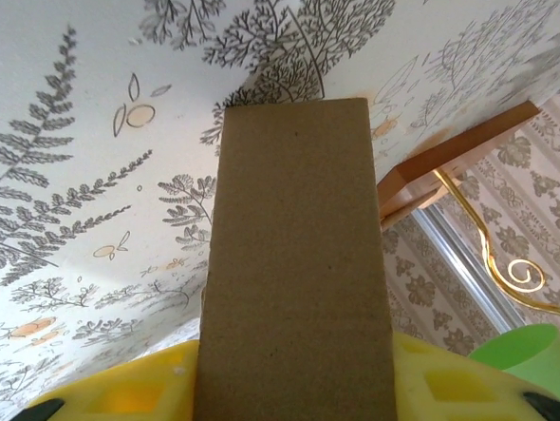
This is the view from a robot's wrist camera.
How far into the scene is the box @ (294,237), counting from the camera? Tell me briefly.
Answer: The box @ (294,237) lies at roughly 0.083 m from the camera.
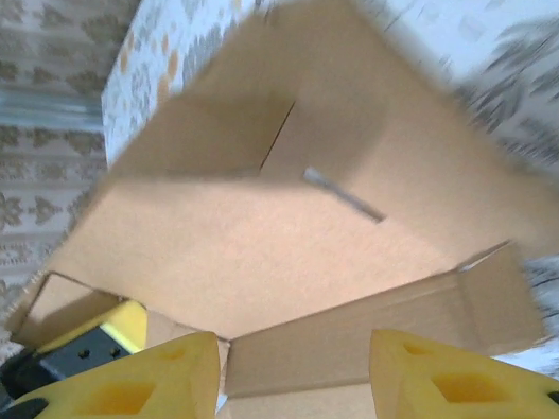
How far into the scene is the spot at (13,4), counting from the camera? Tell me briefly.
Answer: The spot at (13,4) lies at roughly 0.529 m from the camera.
